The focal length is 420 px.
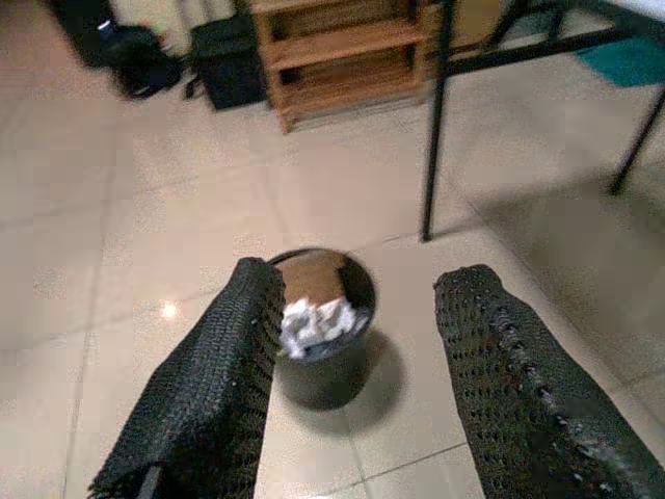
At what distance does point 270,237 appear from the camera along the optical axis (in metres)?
1.15

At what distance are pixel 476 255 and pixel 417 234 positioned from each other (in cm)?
15.9

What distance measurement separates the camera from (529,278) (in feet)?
3.19

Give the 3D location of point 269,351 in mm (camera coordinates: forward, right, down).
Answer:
(80, -12, 20)

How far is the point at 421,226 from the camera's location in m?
1.06

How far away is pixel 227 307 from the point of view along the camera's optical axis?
0.07 metres

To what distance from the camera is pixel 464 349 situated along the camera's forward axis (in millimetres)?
84

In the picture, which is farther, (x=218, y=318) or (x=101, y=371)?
(x=101, y=371)

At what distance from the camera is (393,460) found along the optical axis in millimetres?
757

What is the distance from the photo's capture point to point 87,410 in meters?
0.88

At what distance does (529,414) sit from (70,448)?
101.3 centimetres

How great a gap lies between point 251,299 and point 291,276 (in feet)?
2.35

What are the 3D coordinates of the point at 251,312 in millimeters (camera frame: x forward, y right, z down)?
(74, -14, 12)

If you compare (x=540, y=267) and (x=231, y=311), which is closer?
(x=231, y=311)

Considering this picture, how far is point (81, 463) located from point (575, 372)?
39.11 inches

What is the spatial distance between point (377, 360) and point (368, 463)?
19.7 centimetres

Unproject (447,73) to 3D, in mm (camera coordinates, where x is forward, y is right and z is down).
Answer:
(798, 217, -327)

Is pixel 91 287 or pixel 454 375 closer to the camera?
pixel 454 375

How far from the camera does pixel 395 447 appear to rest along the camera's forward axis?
0.77 metres

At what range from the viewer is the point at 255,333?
74 mm

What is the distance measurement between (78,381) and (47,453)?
0.482ft

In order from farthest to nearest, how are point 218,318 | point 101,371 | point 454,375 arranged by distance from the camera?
point 101,371 → point 454,375 → point 218,318

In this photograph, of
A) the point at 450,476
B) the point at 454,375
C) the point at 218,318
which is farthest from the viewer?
the point at 450,476
